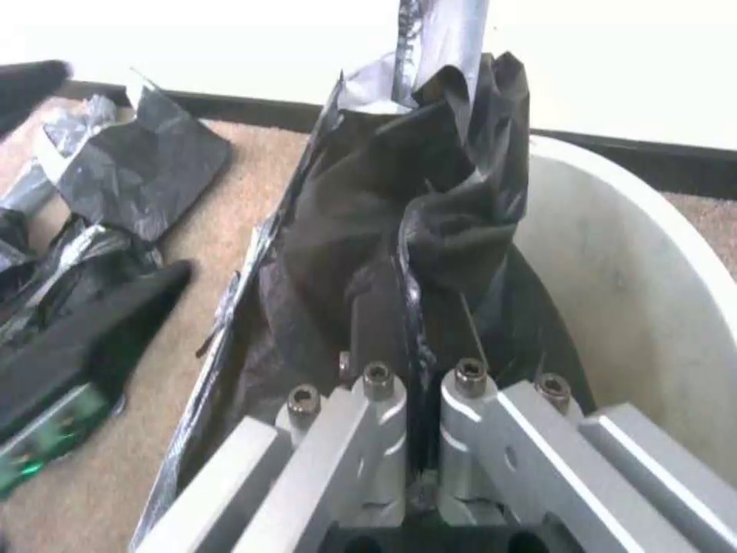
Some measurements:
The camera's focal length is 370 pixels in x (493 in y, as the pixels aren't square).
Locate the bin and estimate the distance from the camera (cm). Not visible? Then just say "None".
(x=629, y=268), 22.3 cm
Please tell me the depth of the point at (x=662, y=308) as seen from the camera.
The camera sees the point at (x=662, y=308) at a depth of 20.8 cm.
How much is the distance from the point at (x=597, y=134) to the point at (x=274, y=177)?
The estimated distance from the point at (x=274, y=177) to the point at (x=597, y=134) is 53.0 cm.
